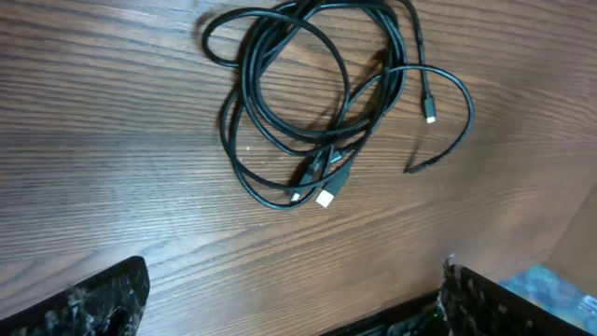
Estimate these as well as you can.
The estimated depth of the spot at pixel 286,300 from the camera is 354 millimetres.
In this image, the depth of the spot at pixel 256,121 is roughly 223 millimetres.
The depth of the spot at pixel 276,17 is 194 millimetres.
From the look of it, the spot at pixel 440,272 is 523 millimetres from the camera.
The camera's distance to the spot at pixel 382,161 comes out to 328 millimetres.
